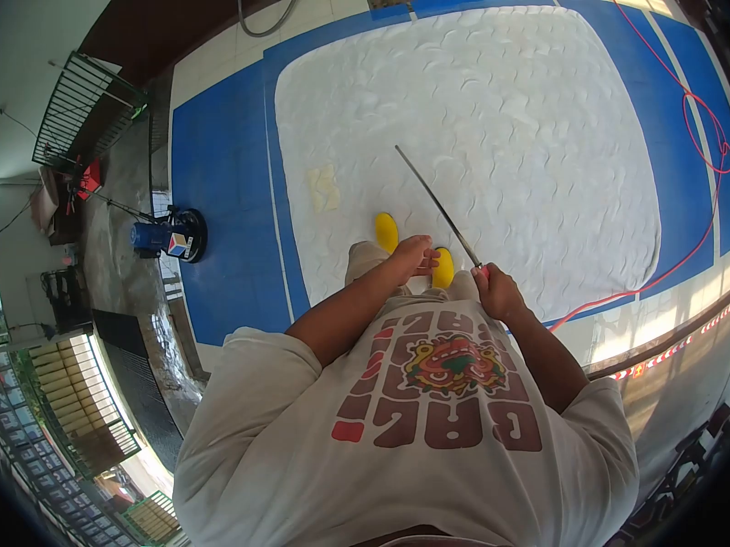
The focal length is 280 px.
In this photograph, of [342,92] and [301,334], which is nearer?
[301,334]

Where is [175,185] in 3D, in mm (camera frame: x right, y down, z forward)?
(-1453, -619, 1704)

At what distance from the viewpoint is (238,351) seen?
319mm

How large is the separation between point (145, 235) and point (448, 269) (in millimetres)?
1694

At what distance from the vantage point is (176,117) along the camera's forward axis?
1.575 meters

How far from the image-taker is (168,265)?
18.166 feet

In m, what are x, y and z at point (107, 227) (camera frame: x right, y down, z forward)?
(-2.853, -0.368, 2.090)

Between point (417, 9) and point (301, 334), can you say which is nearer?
point (301, 334)

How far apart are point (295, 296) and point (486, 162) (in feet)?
3.985

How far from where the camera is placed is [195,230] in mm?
1615

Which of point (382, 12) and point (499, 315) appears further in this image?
point (382, 12)

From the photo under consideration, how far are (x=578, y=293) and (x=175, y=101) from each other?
3004mm

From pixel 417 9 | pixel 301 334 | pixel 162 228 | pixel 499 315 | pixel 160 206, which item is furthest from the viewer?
pixel 160 206

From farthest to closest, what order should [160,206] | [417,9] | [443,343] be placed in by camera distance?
[160,206]
[417,9]
[443,343]

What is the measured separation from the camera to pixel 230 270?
5.444 feet

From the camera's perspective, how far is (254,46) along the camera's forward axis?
51.47 inches

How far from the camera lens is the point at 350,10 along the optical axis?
1095 mm

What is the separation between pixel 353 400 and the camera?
0.246 metres

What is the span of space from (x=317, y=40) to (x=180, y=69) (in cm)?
133.1

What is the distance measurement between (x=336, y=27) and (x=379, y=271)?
156.3 centimetres

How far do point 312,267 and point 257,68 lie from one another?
133.3 cm

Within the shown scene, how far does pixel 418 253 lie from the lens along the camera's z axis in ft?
1.756

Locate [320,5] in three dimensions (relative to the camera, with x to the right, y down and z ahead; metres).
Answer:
(-0.270, -1.669, 1.136)
